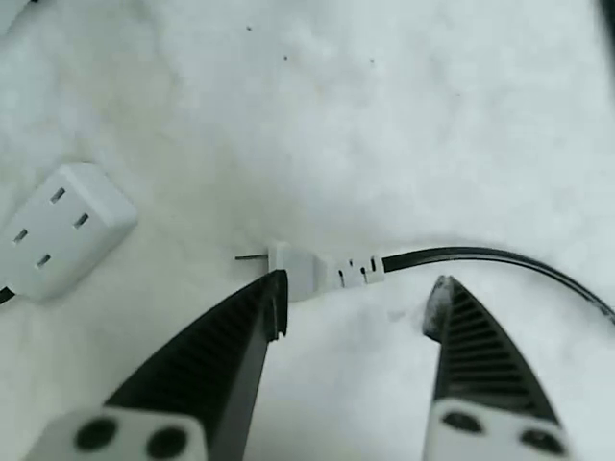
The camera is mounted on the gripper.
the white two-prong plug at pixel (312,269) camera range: 6.1 inches.
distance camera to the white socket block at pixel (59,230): 5.8 inches.
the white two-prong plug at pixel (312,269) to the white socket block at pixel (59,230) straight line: 3.4 inches.
